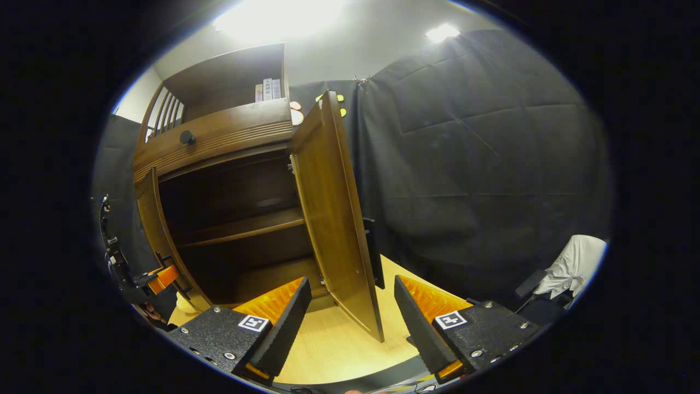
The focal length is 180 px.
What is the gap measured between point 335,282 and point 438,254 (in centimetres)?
60.9

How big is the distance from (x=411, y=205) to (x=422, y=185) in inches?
5.28

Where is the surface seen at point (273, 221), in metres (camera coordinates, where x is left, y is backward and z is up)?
(0.227, -0.472, -0.066)

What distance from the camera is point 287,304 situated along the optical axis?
3.74 inches

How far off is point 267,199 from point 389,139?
722mm

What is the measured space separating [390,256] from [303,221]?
0.77m

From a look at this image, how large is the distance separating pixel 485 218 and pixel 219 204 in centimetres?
112.9

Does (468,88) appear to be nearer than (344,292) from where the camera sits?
No

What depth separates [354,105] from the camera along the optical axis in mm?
1025

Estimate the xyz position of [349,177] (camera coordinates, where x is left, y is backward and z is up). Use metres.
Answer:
(0.001, -0.165, 0.026)

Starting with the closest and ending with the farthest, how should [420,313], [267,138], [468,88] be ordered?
[420,313], [267,138], [468,88]

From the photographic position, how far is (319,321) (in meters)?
0.42

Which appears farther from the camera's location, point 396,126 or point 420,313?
point 396,126

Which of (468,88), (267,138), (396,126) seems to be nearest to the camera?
(267,138)

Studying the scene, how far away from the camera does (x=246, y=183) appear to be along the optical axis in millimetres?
657

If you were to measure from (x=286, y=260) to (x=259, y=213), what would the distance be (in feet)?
0.93

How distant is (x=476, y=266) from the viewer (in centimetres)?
57.1

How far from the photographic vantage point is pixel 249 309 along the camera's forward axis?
77mm

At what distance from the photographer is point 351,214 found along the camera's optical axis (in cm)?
17.4

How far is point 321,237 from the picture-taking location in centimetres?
33.0

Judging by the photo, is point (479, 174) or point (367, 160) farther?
point (367, 160)

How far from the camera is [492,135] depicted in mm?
470

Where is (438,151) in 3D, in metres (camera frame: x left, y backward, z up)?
(-0.395, -0.689, 0.253)
